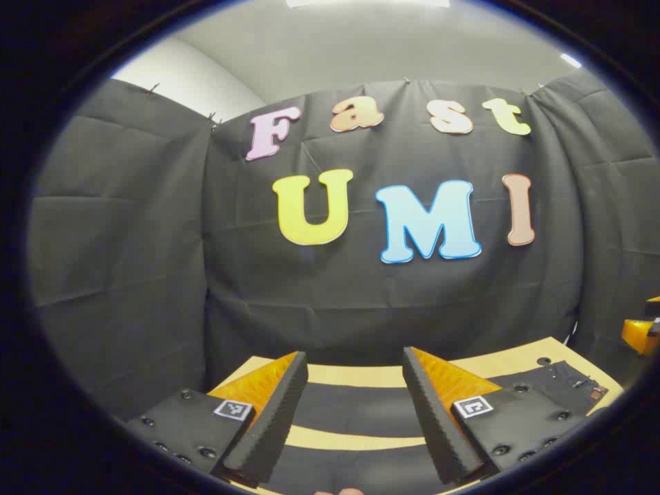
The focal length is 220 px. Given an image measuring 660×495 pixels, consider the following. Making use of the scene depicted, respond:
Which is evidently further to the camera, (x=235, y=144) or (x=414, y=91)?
(x=235, y=144)

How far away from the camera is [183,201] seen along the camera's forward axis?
3.778 feet

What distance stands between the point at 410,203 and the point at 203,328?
4.657 ft

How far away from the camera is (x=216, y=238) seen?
1196 mm

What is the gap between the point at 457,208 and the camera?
2.612 ft

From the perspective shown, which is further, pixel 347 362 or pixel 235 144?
pixel 235 144

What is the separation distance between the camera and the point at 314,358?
0.918m

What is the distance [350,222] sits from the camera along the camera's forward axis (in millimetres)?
937

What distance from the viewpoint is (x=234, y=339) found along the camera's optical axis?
3.738 ft

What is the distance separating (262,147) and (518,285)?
1.551 metres

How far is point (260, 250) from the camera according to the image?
3.554ft

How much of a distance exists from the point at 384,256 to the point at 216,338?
118.6 centimetres

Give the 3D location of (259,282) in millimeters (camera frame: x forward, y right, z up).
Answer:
(1070, -362, -197)

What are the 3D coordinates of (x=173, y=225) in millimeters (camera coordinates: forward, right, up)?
(1075, -946, 155)

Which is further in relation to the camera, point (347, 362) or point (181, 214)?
point (181, 214)

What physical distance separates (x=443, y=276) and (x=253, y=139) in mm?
1340

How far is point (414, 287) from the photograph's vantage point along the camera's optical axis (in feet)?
2.716

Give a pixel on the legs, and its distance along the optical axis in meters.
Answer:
(353, 405), 0.434 meters

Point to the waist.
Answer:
(555, 384)
